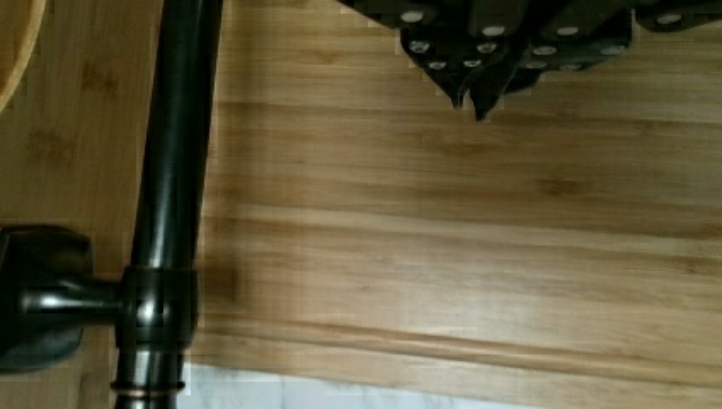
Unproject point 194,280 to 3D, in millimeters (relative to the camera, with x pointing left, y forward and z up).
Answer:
(65, 197, -30)

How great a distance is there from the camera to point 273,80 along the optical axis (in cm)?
27.5

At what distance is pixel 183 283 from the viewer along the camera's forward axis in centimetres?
19.2

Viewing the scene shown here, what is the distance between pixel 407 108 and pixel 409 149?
0.021 meters

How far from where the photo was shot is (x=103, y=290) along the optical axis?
0.191m

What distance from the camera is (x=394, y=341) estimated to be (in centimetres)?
25.0

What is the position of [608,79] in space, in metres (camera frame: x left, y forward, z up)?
(-0.113, 0.248, 0.056)

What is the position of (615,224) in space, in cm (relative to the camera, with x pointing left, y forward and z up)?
(-11.2, 23.9, -1.1)

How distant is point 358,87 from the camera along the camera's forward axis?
0.878 ft

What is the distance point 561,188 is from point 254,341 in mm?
165

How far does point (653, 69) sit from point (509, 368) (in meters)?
0.154

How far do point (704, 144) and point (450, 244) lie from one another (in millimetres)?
122

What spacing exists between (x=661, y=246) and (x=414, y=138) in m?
0.122

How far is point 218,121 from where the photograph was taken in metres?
0.277

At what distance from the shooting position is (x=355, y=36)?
0.271 m

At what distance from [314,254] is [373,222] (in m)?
0.034

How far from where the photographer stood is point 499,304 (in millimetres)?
244

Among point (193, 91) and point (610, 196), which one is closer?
point (193, 91)

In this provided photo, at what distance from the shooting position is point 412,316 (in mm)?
250

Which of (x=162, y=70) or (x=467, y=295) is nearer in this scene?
(x=162, y=70)

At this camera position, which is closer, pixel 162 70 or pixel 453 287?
pixel 162 70
